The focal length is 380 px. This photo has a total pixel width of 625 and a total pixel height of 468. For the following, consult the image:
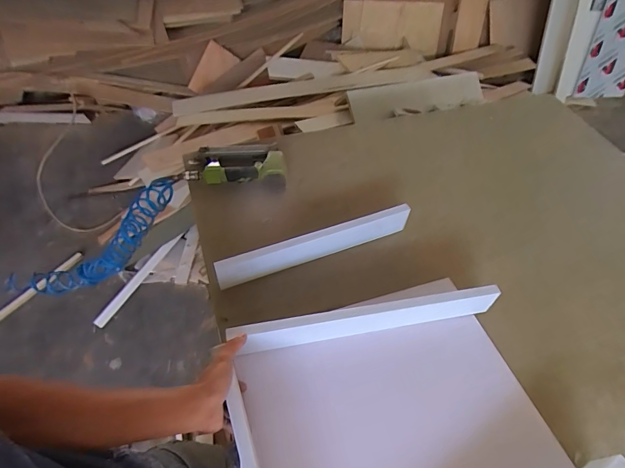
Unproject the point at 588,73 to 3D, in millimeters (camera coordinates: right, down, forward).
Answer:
(1593, -925, 2243)

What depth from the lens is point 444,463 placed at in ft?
1.888

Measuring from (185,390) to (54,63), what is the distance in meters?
2.016

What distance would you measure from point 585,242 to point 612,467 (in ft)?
1.702

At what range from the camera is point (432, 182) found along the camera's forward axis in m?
0.976

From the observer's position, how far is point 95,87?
1.893 m

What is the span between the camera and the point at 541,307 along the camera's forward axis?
0.775 meters

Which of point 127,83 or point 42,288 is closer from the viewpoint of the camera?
point 42,288

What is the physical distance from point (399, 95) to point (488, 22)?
1.108m

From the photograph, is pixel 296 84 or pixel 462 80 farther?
pixel 296 84

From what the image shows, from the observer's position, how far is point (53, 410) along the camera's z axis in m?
0.401

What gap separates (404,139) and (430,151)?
0.075m

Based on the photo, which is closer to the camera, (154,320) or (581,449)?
(581,449)

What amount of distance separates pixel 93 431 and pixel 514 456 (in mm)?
592

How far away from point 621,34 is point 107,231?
2.904 m

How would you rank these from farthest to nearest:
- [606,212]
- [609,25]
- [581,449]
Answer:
[609,25] → [606,212] → [581,449]

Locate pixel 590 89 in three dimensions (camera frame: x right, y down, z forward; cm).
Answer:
(166.1, -86.4, 231.5)

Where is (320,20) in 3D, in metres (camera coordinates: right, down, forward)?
(0.039, -1.087, 1.983)

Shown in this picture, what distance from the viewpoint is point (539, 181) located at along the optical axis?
0.992 meters

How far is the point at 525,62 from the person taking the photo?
7.055 ft

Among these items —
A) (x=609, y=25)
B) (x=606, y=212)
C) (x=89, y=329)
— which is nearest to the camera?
(x=606, y=212)

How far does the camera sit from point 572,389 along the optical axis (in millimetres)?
669

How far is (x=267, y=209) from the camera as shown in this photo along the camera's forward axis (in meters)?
0.892
